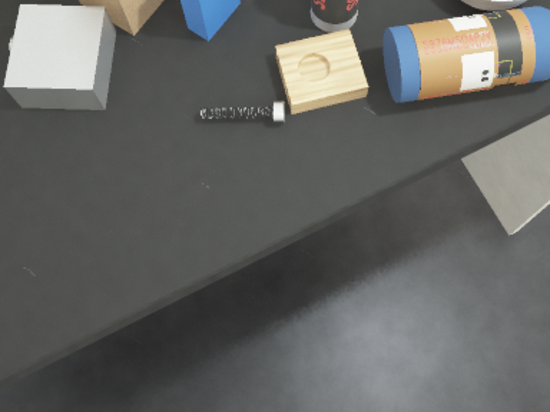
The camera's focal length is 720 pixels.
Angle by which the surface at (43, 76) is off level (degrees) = 0°
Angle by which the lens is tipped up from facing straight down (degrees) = 16°
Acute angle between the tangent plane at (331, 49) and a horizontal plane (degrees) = 1°
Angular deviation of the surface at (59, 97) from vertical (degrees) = 0°
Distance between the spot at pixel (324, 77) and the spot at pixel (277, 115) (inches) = 2.1 in
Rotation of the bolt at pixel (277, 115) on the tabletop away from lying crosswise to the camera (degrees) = 0°
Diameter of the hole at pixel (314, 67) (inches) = 1.1 in
